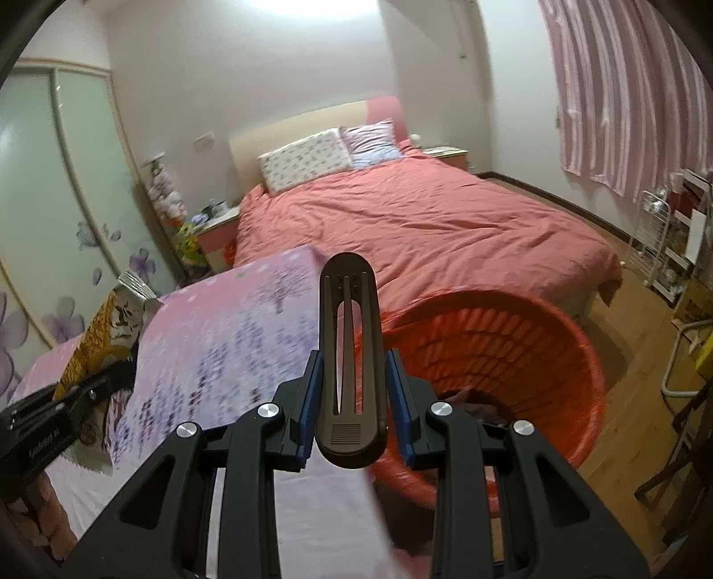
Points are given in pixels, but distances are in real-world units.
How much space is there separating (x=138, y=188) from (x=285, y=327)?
2.403m

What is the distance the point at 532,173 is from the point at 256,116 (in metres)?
2.667

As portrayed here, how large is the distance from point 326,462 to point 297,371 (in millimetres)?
112

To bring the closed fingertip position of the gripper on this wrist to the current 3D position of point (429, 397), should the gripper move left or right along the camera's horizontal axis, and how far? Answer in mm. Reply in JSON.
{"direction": "right", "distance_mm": 23}

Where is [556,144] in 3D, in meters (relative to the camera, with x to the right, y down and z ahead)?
(1.827, -1.336, 1.751)

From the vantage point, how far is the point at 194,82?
1474 mm

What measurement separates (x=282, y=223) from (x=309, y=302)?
3.791ft

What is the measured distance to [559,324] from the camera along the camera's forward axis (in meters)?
0.268

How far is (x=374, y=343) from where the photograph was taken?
121mm

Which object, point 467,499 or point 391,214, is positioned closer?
point 467,499

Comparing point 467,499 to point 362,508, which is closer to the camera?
point 467,499

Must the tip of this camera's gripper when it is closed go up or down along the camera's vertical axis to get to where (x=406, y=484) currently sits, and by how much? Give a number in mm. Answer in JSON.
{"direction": "down", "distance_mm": 121}

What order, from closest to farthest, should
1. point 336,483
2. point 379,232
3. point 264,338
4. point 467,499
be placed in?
point 467,499 → point 336,483 → point 264,338 → point 379,232

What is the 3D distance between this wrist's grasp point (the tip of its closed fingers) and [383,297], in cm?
64.5

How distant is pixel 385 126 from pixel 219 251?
1.736m

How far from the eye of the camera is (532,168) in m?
2.186

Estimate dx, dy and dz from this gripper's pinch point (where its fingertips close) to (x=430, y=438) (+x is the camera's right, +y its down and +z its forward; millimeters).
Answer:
(20, 5, -61)

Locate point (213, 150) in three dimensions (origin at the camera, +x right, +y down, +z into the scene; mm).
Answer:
(-1206, -1175, 1869)

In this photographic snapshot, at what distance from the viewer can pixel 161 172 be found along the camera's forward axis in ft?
5.476

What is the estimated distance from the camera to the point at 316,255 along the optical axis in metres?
0.507

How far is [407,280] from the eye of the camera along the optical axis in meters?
0.810

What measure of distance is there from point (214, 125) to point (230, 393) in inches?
91.93

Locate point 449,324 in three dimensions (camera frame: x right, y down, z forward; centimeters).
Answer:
(13.4, 4.9, 37.9)

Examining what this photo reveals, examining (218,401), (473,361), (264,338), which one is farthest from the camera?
(473,361)

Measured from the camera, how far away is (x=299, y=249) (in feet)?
1.720

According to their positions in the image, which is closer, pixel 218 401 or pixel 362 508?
pixel 362 508

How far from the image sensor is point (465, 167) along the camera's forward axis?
2.239m
